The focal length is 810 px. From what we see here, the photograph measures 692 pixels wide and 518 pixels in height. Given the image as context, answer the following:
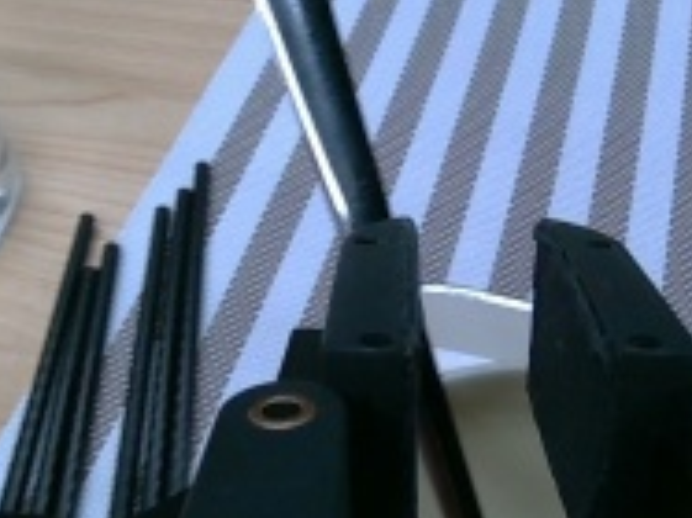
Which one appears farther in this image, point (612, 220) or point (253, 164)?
point (253, 164)

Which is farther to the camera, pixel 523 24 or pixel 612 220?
pixel 523 24

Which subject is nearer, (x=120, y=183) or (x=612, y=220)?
(x=612, y=220)

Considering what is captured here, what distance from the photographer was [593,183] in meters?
0.234

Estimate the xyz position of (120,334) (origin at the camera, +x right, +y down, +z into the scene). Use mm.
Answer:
(-59, 20, 216)

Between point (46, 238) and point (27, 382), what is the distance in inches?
1.83

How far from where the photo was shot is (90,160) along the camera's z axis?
25.5 cm

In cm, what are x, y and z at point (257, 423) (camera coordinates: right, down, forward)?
(-0.7, 1.4, 7.0)

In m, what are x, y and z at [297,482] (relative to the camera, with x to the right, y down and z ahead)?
(-0.004, 0.017, 0.062)

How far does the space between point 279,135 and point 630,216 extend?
0.109 metres

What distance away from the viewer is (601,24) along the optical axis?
27.4 centimetres

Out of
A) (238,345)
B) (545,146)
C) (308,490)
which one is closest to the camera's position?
(308,490)

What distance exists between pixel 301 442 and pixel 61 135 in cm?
22.0

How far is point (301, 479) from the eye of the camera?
63 millimetres

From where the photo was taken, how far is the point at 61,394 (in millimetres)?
205

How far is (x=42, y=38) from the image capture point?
0.290 meters

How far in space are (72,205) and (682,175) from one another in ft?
0.595

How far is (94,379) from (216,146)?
83 millimetres

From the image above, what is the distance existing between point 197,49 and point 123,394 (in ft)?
0.426

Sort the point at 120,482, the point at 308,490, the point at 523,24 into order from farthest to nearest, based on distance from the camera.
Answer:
1. the point at 523,24
2. the point at 120,482
3. the point at 308,490

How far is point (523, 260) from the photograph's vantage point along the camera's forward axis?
8.64 inches

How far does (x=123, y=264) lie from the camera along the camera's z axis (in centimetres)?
22.9

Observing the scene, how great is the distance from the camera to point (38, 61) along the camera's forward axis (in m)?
0.283
